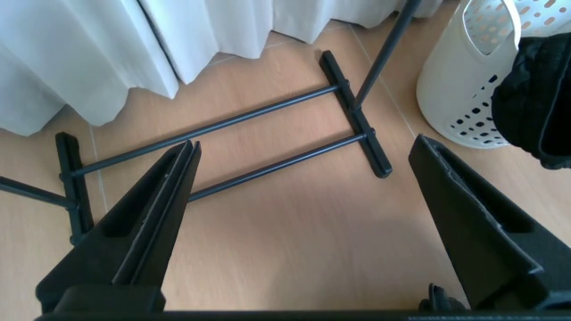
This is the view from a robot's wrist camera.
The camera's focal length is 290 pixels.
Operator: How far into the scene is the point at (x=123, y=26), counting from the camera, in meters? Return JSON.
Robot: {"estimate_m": 0.570}
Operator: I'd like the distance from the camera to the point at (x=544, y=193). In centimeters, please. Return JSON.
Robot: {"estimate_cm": 77.4}
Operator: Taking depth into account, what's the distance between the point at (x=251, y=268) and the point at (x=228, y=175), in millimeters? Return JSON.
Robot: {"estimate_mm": 239}
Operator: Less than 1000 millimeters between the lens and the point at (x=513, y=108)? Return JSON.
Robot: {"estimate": true}
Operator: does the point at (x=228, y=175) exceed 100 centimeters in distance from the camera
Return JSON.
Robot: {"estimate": false}
